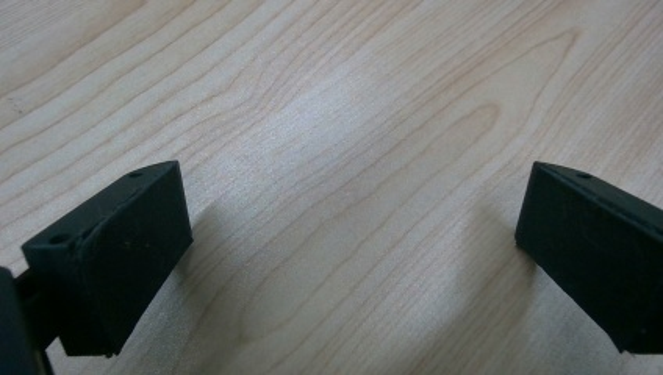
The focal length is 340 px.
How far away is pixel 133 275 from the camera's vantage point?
62 millimetres

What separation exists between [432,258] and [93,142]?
109mm

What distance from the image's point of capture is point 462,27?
0.410 feet

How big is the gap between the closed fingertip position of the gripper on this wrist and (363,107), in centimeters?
2.3

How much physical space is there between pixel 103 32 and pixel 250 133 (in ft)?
0.23

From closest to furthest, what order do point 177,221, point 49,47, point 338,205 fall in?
1. point 177,221
2. point 338,205
3. point 49,47

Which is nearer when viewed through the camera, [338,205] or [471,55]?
[338,205]

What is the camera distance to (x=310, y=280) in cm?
9.1

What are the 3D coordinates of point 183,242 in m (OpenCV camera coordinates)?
(-0.036, 0.013, 0.082)

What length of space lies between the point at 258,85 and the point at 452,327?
94mm

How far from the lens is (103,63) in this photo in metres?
0.12

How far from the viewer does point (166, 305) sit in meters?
0.09

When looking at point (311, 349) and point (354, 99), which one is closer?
point (311, 349)

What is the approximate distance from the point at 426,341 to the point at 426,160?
0.169 feet

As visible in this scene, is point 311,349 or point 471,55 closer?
point 311,349

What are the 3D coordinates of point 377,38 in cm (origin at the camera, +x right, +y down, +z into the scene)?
(1.7, -5.4, 12.3)

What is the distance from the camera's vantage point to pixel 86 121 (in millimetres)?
109

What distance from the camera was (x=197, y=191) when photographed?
0.10 meters

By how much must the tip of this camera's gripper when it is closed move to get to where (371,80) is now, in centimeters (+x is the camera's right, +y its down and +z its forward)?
(0.9, -3.2, 0.8)

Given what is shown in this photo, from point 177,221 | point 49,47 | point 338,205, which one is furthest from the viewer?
point 49,47

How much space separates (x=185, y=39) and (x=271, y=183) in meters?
0.07

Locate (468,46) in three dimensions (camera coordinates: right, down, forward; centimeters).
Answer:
(4.9, -5.1, 12.2)

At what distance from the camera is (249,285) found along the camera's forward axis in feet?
0.30

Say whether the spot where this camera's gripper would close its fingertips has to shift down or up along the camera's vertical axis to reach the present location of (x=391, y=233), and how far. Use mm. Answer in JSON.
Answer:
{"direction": "down", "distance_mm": 18}

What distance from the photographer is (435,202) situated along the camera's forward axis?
100 millimetres

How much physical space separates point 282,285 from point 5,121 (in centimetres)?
10.4

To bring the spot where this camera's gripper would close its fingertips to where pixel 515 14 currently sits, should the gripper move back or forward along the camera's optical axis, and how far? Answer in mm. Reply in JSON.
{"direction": "forward", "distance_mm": 20}
